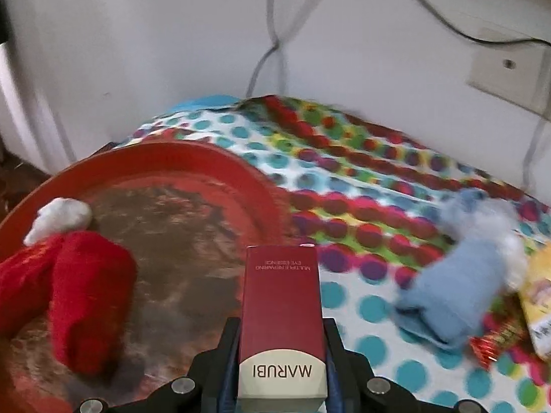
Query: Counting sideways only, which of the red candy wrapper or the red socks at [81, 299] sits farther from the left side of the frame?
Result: the red candy wrapper
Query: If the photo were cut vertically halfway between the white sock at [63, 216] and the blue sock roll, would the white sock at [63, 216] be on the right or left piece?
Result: left
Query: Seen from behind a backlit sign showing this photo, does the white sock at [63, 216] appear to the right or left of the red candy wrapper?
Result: right
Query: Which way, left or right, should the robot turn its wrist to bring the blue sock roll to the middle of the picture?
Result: right
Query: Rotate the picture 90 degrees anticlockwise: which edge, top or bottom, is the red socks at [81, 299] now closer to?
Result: bottom
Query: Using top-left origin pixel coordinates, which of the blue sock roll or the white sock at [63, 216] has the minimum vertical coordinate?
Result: the white sock
